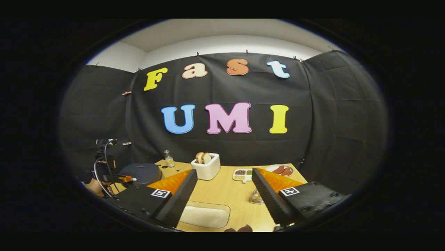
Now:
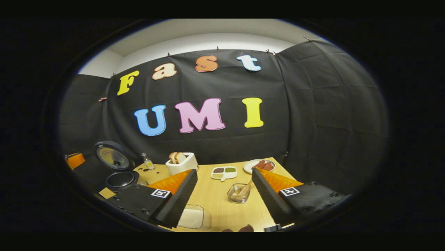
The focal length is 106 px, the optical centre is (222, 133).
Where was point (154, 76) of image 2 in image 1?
[184, 75]
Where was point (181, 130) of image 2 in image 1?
[209, 131]
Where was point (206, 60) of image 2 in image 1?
[237, 63]
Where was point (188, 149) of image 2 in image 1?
[213, 150]
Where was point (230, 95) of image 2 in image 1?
[259, 100]
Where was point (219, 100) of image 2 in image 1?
[249, 105]
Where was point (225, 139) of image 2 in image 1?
[249, 142]
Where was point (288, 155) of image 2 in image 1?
[304, 162]
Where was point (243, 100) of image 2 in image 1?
[271, 107]
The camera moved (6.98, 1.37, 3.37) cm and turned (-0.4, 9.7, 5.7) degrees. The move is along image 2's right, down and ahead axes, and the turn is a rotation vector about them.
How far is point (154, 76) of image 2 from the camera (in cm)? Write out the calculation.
Same point in image 1: (184, 75)
Lens distortion: too large to triangulate
Depth by eye ≈ 63.7 cm
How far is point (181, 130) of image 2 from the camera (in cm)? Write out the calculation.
Same point in image 1: (209, 131)
Lens distortion: small
With the camera's turn undone = (209, 131) rotated by (0.4, -9.7, -5.7) degrees = (190, 132)
Parallax in x = 190 − 181 = 9 px, too small to triangulate
Depth by eye ≈ 76.1 cm
